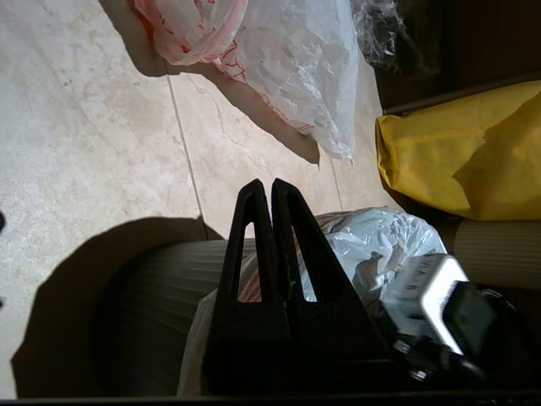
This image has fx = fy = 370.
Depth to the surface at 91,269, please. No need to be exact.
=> 36 centimeters
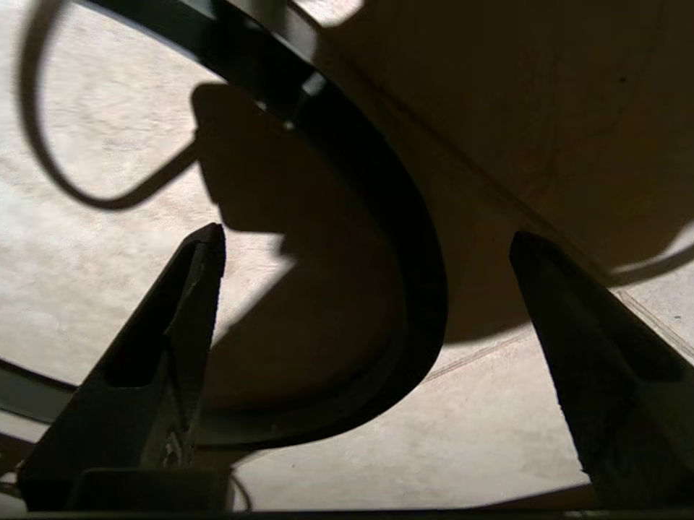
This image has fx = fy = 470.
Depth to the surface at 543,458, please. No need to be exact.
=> 29 centimeters
